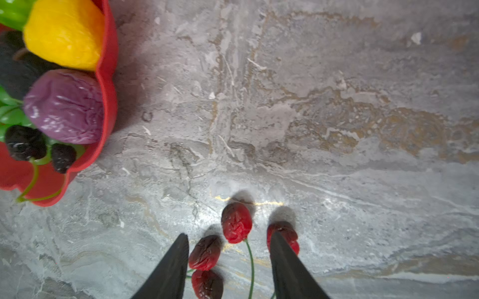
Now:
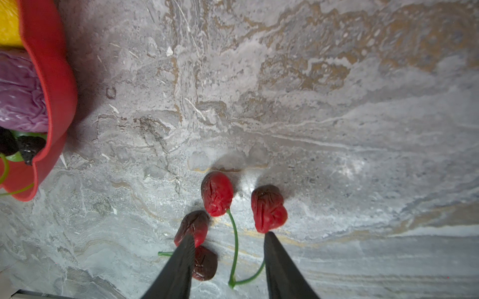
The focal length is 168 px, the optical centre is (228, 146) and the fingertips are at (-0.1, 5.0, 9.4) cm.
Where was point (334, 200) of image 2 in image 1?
[336, 241]
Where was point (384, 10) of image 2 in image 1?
[385, 107]
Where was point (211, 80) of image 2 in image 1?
[245, 126]
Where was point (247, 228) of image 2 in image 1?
[257, 257]
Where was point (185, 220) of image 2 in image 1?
[202, 243]
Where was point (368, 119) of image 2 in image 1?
[369, 181]
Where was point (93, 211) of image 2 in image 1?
[96, 221]
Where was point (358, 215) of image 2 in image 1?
[354, 256]
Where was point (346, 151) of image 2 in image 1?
[350, 202]
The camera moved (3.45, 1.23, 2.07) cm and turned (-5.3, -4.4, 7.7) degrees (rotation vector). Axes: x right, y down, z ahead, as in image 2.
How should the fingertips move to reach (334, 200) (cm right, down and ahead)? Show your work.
Same point in image 1: (336, 241)
Lens distortion: small
Without the rotation = (336, 241) rotated by (5.3, 4.4, -7.7) degrees = (361, 210)
Shift in x = 361 - 334 = 27 px
Pixels from centre = 361 - 228 = 133 px
Depth = (focal length · move right - pixels from centre · move ahead) / shift = (168 · 3.45 - 133 · 2.07) / 27 = (579.6 - 275.31) / 27 = 304.29 / 27 = 11.3 cm
Right of the camera ≈ 7.2 cm
Down from the camera ≈ 3.4 cm
Offset = (right, down, depth) - fingertips = (7.2, 3.4, 11.3) - (-0.1, 5.0, 9.4) = (7.3, -1.6, 1.9) cm
Would closing now pinch that exact spot? no
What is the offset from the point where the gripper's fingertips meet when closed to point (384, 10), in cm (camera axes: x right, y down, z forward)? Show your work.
Same point in image 1: (385, 107)
Lens distortion: small, but non-square pixels can throw off triangulation
Depth by eye ≈ 8.1 cm
Right of the camera ≈ 7.6 cm
Down from the camera ≈ -6.2 cm
Offset = (right, down, depth) - fingertips = (7.6, -6.2, 8.1) - (-0.1, 5.0, 9.4) = (7.7, -11.2, -1.3) cm
Would closing now pinch that exact spot? no
